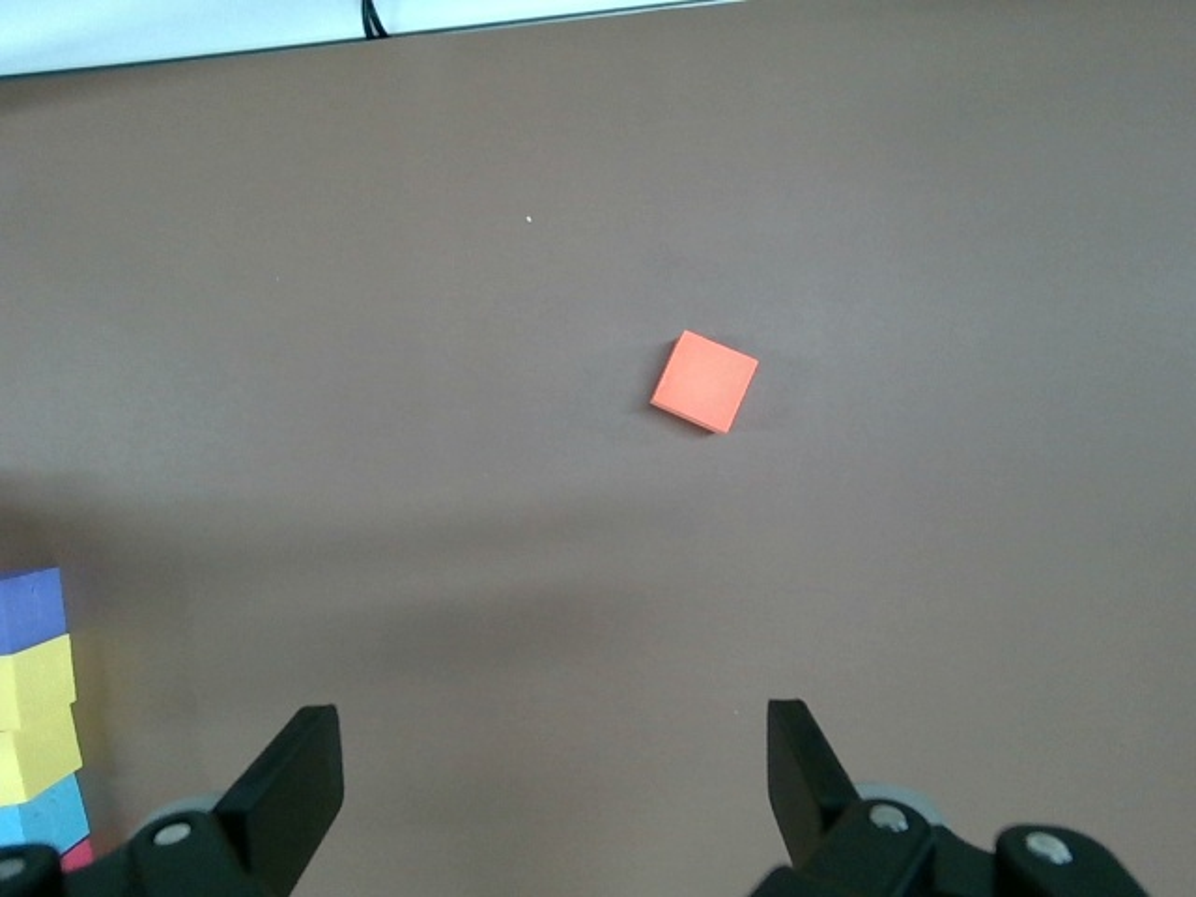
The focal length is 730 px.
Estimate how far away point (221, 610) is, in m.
0.62
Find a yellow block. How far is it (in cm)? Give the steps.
Position in the image: (34, 673)
Edges: (31, 649), (39, 717)
Apparent span = sqrt((39 - 31)^2 + (717 - 649)^2) = 68 px
Real span: about 5.8 cm
Distance from the camera = focal length * real span / apparent span = 730 * 5.8 / 68 = 62.3 cm
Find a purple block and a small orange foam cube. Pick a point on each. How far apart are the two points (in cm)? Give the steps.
Purple block: pixel (30, 597), depth: about 60.6 cm
Small orange foam cube: pixel (707, 374), depth: about 54.8 cm
Gap across the image: about 59.2 cm
Depth gap = 60.6 - 54.8 = 5.8 cm
Straight-line distance = sqrt(gap across the image^2 + depth gap^2) = sqrt(59.2^2 + 5.8^2) = 59.5 cm
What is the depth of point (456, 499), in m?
0.62
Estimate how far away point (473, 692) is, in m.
0.62
